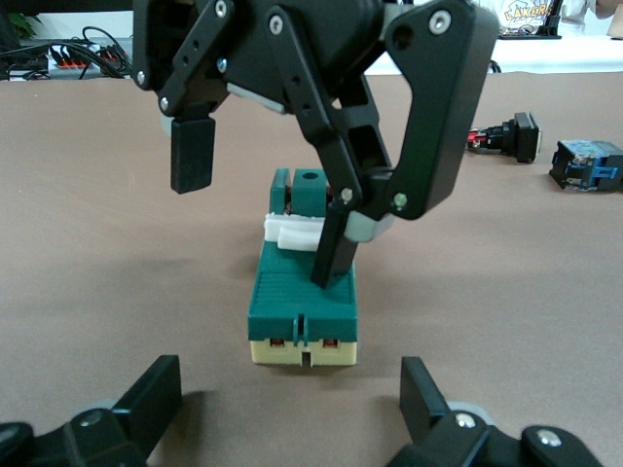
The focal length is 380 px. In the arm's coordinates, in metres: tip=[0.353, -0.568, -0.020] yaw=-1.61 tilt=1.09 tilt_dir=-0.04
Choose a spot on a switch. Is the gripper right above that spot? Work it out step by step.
Switch: at (304, 303)
Spot straight below the gripper: (290, 380)
Offset right in the picture ≈ 0.007 m
Offset up in the picture ≈ 0.006 m
Picture right, in the arm's axes = (cos(yaw), sin(yaw)) = (cos(-1.61), sin(-1.61)) = (-0.039, -0.999)
Picture up, in the arm's axes = (-sin(yaw), cos(yaw)) = (0.999, -0.039)
Move = offset right × picture right + offset up × picture up = 0.007 × (-0.039, -0.999) + 0.006 × (0.999, -0.039) = (0.006, -0.007) m
Target = tip + move = (0.353, -0.568) + (0.006, -0.007) = (0.359, -0.575) m
Length of the move = √(0.006² + (-0.007)²) = 0.009 m
Lined up (within 0.02 m)? 0.009 < 0.02, so yes
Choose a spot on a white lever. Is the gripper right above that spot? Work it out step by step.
White lever: at (293, 233)
Spot straight below the gripper: (290, 380)
Offset right in the picture ≈ 0.003 m
Offset up in the picture ≈ 0.033 m
Picture right, in the arm's axes = (cos(yaw), sin(yaw)) = (cos(-1.61), sin(-1.61)) = (-0.039, -0.999)
Picture up, in the arm's axes = (-sin(yaw), cos(yaw)) = (0.999, -0.039)
Move = offset right × picture right + offset up × picture up = 0.003 × (-0.039, -0.999) + 0.033 × (0.999, -0.039) = (0.033, -0.004) m
Target = tip + move = (0.353, -0.568) + (0.033, -0.004) = (0.386, -0.572) m
Length of the move = √(0.033² + (-0.004)²) = 0.033 m
Lined up (within 0.02 m)? 0.033 ≥ 0.02, so no
